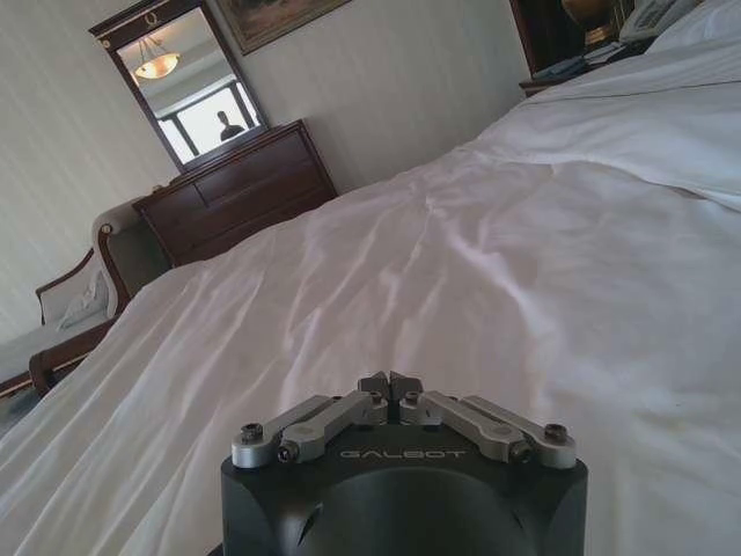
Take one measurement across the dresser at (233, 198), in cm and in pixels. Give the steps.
Actual size ≈ 113.5 cm
Edges: (156, 237), (318, 156)
Size in pixels = √((318 - 156)² + (237 - 156)²) = 181 px
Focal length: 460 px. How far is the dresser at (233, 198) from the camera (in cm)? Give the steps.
Distance = focal length · actual size / size in pixels = 460 · 113.5 / 181 = 288.5 cm
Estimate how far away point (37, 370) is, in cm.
146.8
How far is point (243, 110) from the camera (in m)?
3.050
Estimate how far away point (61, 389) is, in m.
0.835
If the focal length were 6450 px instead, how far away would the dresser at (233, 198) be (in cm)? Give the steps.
Distance = focal length · actual size / size in pixels = 6450 · 113.5 / 181 = 4044.6 cm
